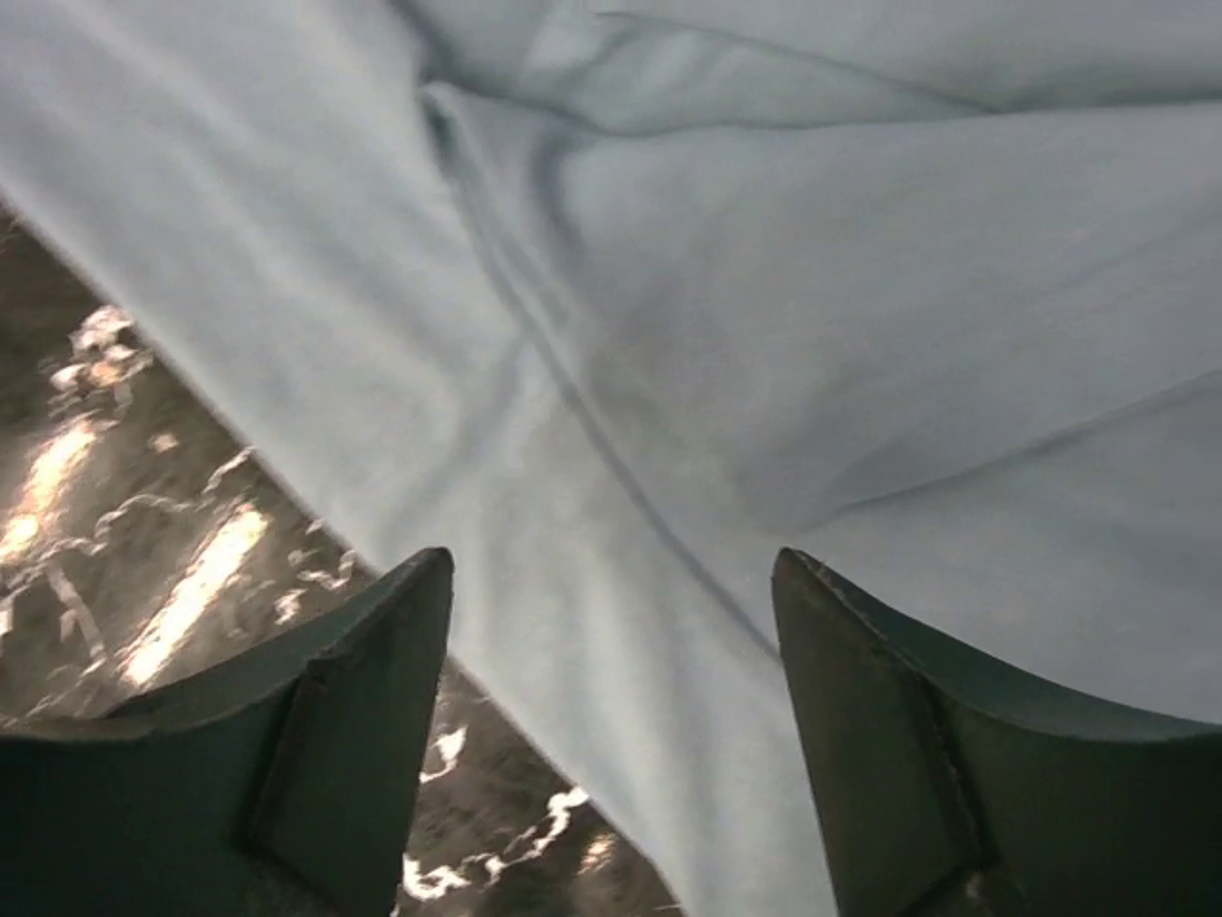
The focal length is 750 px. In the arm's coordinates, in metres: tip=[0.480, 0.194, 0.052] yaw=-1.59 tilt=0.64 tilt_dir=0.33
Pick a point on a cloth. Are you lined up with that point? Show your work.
Cloth: pixel (604, 297)
Spot straight below the gripper: (650, 503)
Offset right in the picture ≈ -0.010 m
Offset up in the picture ≈ 0.050 m
Picture right, in the arm's axes = (cos(yaw), sin(yaw)) = (cos(-1.59), sin(-1.59)) = (-0.019, -1.000)
Picture up, in the arm's axes = (-sin(yaw), cos(yaw)) = (1.000, -0.019)
Move = offset right × picture right + offset up × picture up = -0.010 × (-0.019, -1.000) + 0.050 × (1.000, -0.019) = (0.050, 0.009) m
Target = tip + move = (0.480, 0.194) + (0.050, 0.009) = (0.530, 0.203) m
Distance to move = √(0.050² + 0.009²) = 0.051 m
Lined up (within 0.02 m)? 0.051 ≥ 0.02, so no
